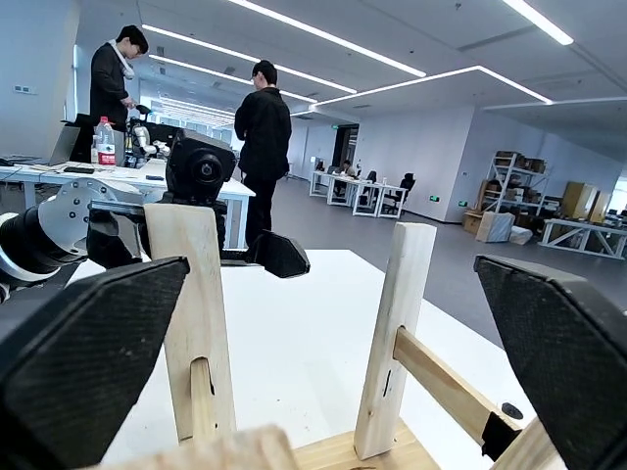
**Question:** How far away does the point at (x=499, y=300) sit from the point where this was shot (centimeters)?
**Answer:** 8.8

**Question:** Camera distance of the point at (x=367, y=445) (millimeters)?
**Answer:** 276

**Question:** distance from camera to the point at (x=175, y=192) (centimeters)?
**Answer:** 23.6

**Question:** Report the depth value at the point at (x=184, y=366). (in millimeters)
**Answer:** 196

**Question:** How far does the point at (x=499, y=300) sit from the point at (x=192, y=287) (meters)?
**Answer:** 0.173

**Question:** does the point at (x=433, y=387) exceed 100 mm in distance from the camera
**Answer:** Yes.

